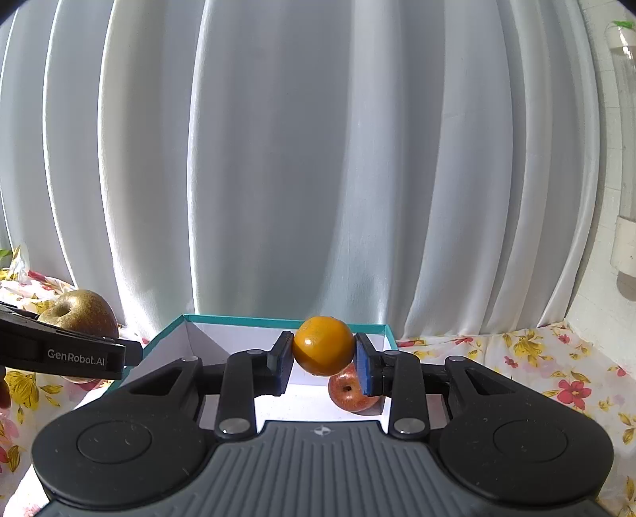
Measured from the camera, the closer of the surface at (394,344) and the surface at (222,221) is the surface at (394,344).
The z-distance from the camera to the surface at (513,62) is 29.4 centimeters.
The surface at (515,106) lies at a distance from the surface at (513,62) of about 7.6 centimeters.
In this photo, of the surface at (515,106) and the surface at (254,459), the more distant one is the surface at (515,106).
As far as I can tell, the surface at (366,44) is 30.9 centimeters from the camera.
From the lens, the surface at (431,52) is about 31.2 centimeters away.
